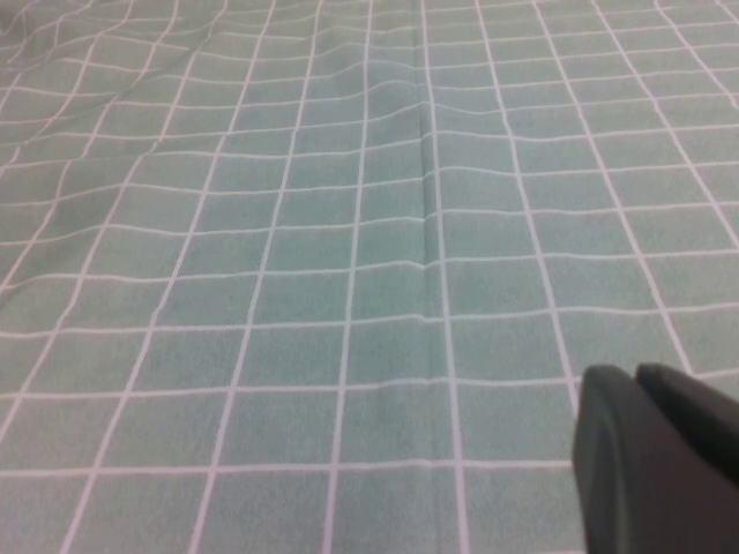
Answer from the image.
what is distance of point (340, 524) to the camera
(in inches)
Looks like 9.6in.
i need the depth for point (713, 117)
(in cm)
I'd say 41.9cm.
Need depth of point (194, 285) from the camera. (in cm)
35.8cm from the camera.
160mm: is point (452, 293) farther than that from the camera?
Yes.
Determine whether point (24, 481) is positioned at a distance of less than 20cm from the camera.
No.
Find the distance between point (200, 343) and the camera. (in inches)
About 12.8in from the camera.
